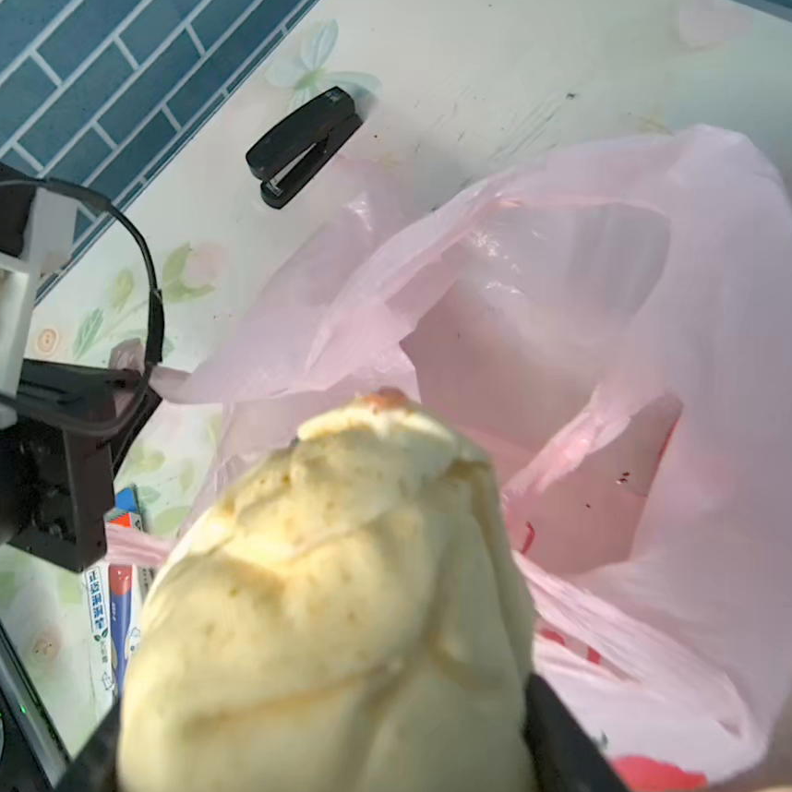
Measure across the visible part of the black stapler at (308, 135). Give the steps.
Real size ≈ 10.1 cm
Opposite edges: (261, 183), (349, 95)
Size in pixels = √((349 − 261)² + (183 − 95)²) = 124 px
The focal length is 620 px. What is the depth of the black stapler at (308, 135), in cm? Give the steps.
Depth = focal length × real size ÷ size in pixels = 620 × 10.1 ÷ 124 = 50.5 cm
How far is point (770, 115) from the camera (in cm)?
44.1
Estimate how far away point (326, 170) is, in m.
0.537
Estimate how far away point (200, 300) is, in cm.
52.7
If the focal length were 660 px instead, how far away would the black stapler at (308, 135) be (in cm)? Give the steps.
Depth = focal length × real size ÷ size in pixels = 660 × 10.1 ÷ 124 = 53.8 cm
